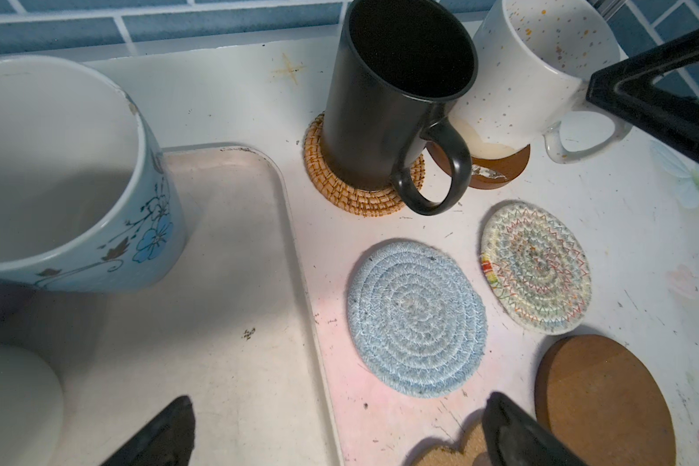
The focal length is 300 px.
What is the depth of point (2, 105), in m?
0.12
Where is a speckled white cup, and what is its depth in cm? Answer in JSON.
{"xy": [544, 40], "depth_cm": 24.2}
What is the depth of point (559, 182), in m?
0.30
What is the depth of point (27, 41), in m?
0.25
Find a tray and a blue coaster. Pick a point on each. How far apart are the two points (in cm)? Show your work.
Tray: pixel (209, 336), depth ≈ 19.3 cm
Blue coaster: pixel (417, 320), depth ≈ 22.1 cm
Offset across the image ≈ 14.3 cm
Depth offset = 22.1 − 19.3 = 2.8 cm
Straight-line distance = √(offset across the image² + depth offset²) = √(14.3² + 2.8²) = 14.6 cm
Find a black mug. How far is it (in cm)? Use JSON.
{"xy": [409, 54], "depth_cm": 21.4}
